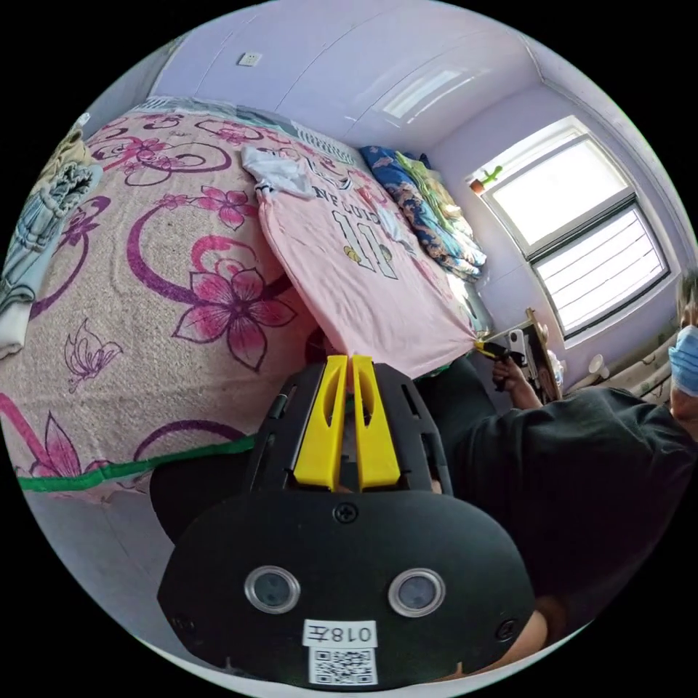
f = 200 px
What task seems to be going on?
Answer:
Someone seems to be spreading out or folding a garment using hand-held grippers.
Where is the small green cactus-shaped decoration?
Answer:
It is next to the window, near its upper left corner.
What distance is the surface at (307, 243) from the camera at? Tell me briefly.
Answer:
32.7 cm.
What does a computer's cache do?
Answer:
It keeps frequently used data close at hand so it can be accessed faster.
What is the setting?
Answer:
A bedroom with a bed.
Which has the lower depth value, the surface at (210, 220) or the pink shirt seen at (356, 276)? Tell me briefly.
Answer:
It's the surface at (210, 220).
